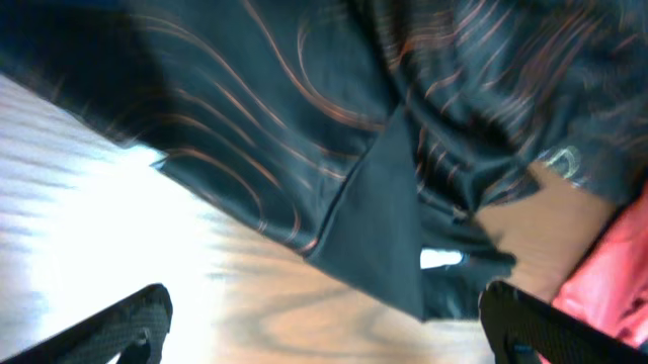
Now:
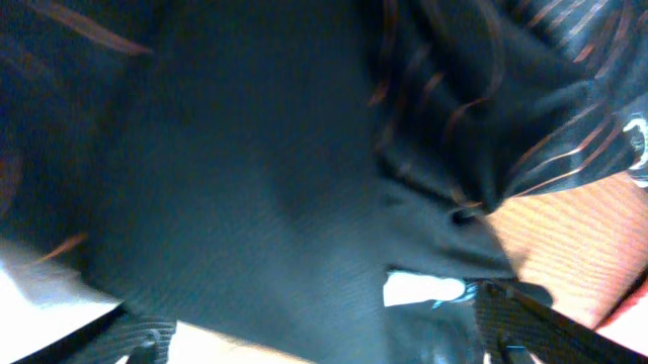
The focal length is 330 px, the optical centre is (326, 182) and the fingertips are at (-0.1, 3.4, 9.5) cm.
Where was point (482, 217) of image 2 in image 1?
[469, 218]
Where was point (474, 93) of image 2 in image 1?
[459, 160]
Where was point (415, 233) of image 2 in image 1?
[435, 228]
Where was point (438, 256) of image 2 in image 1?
[448, 239]
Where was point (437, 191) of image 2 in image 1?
[446, 208]
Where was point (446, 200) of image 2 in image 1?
[450, 212]
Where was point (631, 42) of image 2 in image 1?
[543, 126]
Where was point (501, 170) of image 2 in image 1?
[476, 196]
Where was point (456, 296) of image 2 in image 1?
[457, 262]
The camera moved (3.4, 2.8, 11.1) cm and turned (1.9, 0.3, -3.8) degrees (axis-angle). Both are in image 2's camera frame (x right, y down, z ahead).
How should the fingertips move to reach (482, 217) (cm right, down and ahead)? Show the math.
Match in image 1: (469, 218)
Lens distortion: small
Corrected for the turn = (469, 218) rotated by (-1.9, -0.3, 3.8) degrees = (465, 238)
Disparity in y = 238 − 217 = 21 px
Pixels from centre = 238 − 182 = 56 px
Depth = (focal length × move down − pixels from centre × move ahead) ÷ disparity = (330 × 2.8 − 56 × 11.1) ÷ 21 = (924 − 621.6) ÷ 21 = 302.4 ÷ 21 = 14.4 cm
Right of the camera = (x − centre x) × depth ÷ focal length = (482 − 326) × 14.4 ÷ 330 = 6.8 cm
Down from the camera = (y − centre y) × depth ÷ focal length = (217 − 182) × 14.4 ÷ 330 = 1.5 cm
Offset = (right, down, depth) − fingertips = (6.8, 1.5, 14.4) − (-0.1, 3.4, 9.5) = (6.9, -1.9, 4.9) cm
Between the fingers? no
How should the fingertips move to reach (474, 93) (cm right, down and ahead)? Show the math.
Match in image 1: (459, 160)
Lens distortion: small
Corrected for the turn = (459, 160) rotated by (-1.9, -0.3, 3.8) degrees = (458, 180)
Disparity in y = 180 − 93 = 87 px
Pixels from centre = 180 − 182 = -2 px
Depth = (focal length × move down − pixels from centre × move ahead) ÷ disparity = (330 × 2.8 − (-2) × 11.1) ÷ 87 = (924 − (-22.2)) ÷ 87 = 946.2 ÷ 87 = 10.9 cm
Right of the camera = (x − centre x) × depth ÷ focal length = (474 − 326) × 10.9 ÷ 330 = 4.9 cm
Down from the camera = (y − centre y) × depth ÷ focal length = (93 − 182) × 10.9 ÷ 330 = -2.9 cm
Offset = (right, down, depth) − fingertips = (4.9, -2.9, 10.9) − (-0.1, 3.4, 9.5) = (5.0, -6.3, 1.4) cm
Between the fingers? no
